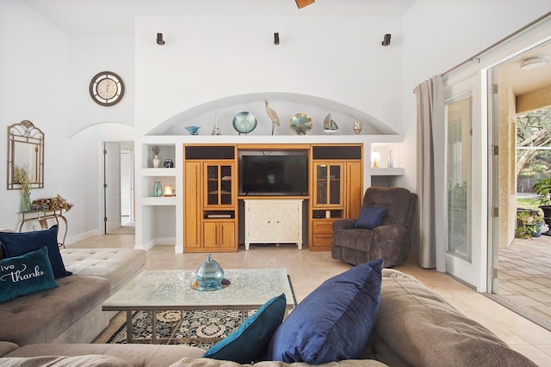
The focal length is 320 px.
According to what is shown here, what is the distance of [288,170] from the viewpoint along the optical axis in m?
5.43

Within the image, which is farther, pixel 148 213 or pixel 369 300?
pixel 148 213

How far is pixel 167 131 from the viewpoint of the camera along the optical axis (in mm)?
5590

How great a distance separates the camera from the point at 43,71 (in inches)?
197

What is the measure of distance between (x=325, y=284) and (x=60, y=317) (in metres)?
1.67

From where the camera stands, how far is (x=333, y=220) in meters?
5.21

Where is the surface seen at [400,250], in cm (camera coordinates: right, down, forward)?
(161, 86, 410)

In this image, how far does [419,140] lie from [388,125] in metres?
0.93

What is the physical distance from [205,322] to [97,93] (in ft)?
16.0

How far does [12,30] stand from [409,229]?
6.04 meters

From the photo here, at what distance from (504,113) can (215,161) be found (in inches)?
186

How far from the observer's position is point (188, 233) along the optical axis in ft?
16.8

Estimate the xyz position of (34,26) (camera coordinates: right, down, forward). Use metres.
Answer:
(-3.61, -2.36, 4.78)

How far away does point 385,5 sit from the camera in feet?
15.3

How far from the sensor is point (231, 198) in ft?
17.1

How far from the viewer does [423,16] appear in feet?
14.5

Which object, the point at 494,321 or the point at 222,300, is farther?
the point at 494,321

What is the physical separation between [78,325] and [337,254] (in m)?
3.10

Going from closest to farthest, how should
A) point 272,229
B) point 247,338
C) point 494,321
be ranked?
1. point 247,338
2. point 494,321
3. point 272,229

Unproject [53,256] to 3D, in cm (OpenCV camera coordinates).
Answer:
(-166, 55, 240)

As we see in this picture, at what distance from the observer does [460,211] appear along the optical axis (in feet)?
12.5

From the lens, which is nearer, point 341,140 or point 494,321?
point 494,321

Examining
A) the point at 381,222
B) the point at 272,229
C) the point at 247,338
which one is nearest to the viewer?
the point at 247,338
